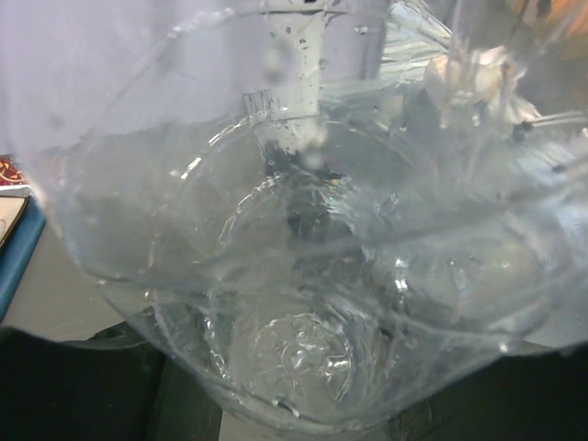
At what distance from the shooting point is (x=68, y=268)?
553 millimetres

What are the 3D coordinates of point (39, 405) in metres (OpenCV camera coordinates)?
(-0.023, 0.016, 0.031)

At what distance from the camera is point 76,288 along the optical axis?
1.752 ft

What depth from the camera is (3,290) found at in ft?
1.700

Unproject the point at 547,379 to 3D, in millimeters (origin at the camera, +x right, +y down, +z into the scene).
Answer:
(21, 14, 31)

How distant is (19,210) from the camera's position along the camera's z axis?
1.949ft

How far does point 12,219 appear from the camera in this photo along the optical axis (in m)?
0.584

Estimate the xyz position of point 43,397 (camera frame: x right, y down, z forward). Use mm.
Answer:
(-23, 16, 32)

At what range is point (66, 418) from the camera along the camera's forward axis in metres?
0.030

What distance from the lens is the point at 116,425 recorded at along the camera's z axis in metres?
0.029

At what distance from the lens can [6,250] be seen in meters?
0.561

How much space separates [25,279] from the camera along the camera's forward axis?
0.541 m
